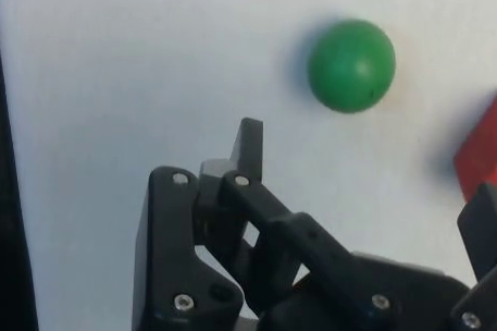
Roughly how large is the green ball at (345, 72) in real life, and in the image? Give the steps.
Actual span ≈ 4.3 cm
Edge pixels: (319, 99), (384, 34)
Span in the image = √((384 − 319)² + (99 − 34)²) = 92 px
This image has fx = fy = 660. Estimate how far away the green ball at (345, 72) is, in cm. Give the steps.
Depth = focal length × actual span ÷ span in the image = 660 × 4.3 ÷ 92 = 30.8 cm
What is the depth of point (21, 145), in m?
0.393
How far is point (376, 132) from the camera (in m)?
0.374
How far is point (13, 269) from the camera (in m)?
1.375
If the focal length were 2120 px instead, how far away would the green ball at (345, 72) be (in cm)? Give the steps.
Depth = focal length × actual span ÷ span in the image = 2120 × 4.3 ÷ 92 = 99.1 cm
